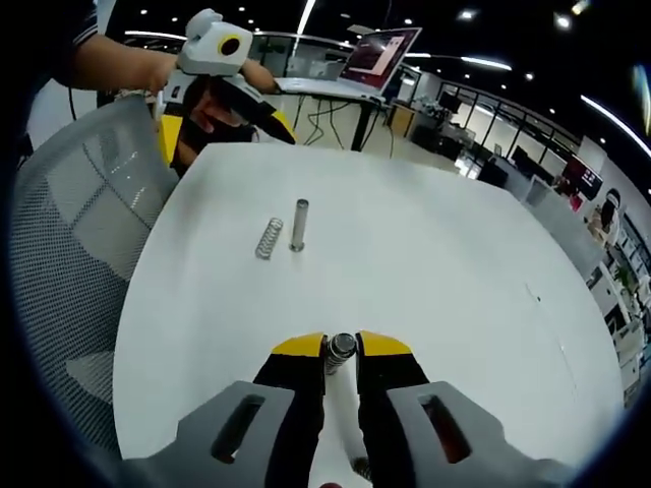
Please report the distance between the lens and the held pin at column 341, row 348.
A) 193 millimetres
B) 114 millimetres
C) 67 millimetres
B
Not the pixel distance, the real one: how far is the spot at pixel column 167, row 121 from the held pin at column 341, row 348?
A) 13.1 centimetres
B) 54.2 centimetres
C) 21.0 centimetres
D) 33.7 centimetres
C
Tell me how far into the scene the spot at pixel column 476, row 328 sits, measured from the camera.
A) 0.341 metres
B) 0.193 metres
B
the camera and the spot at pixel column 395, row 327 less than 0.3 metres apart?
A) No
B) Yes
B
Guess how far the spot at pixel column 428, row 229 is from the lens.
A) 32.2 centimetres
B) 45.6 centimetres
A
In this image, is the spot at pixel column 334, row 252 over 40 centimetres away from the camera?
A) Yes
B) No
B
